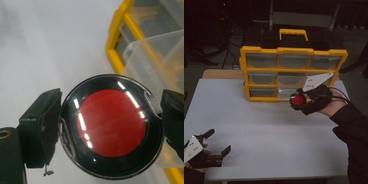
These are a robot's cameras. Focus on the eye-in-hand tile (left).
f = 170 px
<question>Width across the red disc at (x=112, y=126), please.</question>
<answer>Best guess: 3.4 centimeters.</answer>
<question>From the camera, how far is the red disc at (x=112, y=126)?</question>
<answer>I'd say 8.1 centimeters.</answer>
